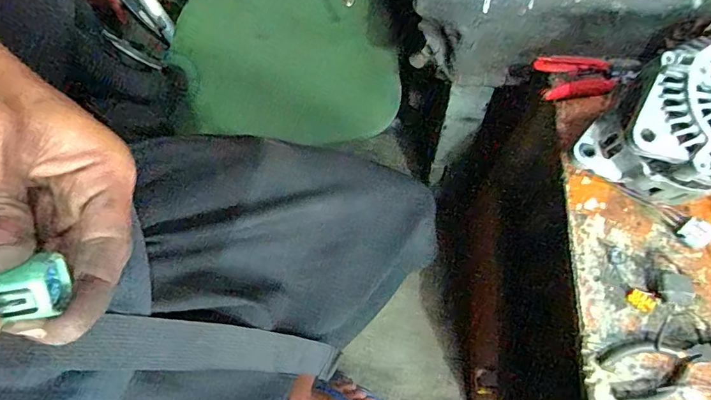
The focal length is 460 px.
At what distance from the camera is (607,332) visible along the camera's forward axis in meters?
0.456

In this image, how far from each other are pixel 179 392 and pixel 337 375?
0.589 metres

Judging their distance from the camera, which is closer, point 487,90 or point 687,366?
point 687,366

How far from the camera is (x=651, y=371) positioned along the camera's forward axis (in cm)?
43.7

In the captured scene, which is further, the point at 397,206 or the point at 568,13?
the point at 568,13

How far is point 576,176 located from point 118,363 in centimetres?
48.6

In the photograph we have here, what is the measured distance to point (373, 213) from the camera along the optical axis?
474 millimetres

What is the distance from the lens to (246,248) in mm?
375

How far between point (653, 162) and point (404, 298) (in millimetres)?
582

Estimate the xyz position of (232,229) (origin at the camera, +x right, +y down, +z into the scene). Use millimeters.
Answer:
(-99, 23, 365)

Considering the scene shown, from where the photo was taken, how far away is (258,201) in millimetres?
391

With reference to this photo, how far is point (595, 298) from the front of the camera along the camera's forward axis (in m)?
0.469

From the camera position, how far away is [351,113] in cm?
80.4

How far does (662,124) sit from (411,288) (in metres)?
0.613

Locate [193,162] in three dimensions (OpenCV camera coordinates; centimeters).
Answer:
(-13.5, -3.1, 37.9)

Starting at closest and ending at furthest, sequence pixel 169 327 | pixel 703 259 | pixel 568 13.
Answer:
pixel 169 327 < pixel 703 259 < pixel 568 13

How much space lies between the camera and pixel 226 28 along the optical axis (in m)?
0.872

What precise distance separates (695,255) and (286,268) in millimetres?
422

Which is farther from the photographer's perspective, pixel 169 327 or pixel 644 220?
pixel 644 220

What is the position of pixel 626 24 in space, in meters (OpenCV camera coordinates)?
(0.318, -0.206, 0.556)

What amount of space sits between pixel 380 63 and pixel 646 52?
0.396m

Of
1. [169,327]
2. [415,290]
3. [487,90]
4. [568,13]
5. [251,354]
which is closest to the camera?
[169,327]

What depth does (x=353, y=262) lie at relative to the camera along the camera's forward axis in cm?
45.1
